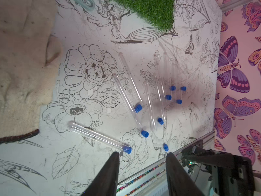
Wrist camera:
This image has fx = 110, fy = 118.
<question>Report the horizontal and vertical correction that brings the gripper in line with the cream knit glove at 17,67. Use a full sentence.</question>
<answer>Getting the TCP in line with the cream knit glove at 17,67 takes 17.7 cm left and 5.2 cm up.</answer>
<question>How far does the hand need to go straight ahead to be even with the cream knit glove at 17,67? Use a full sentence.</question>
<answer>In the pointing direction, the distance still to close between the jaws and the cream knit glove at 17,67 is 9.2 cm.</answer>
